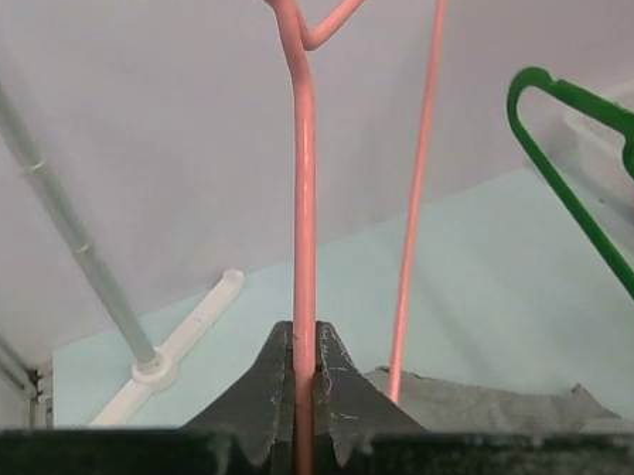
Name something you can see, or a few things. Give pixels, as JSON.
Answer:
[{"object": "bare pink hanger", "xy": [303, 181]}]

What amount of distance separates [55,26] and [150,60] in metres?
0.096

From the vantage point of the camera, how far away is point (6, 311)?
2.410 ft

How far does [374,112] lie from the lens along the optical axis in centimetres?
74.9

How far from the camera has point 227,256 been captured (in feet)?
2.656

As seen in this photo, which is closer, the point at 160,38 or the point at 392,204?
the point at 160,38

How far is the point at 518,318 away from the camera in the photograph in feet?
2.315

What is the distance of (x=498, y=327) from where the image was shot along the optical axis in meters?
0.701

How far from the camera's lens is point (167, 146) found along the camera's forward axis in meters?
0.671

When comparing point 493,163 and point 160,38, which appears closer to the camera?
point 160,38

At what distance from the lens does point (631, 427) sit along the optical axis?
0.547m

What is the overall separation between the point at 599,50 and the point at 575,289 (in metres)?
0.364

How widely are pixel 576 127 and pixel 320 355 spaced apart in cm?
80.7

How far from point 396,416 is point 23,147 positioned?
1.539 feet

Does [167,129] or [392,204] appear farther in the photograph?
[392,204]

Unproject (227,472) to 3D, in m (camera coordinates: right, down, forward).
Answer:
(-0.007, 0.017, 0.039)

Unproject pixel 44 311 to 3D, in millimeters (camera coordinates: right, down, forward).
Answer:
(-379, 103, 756)

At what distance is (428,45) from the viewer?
0.716 m
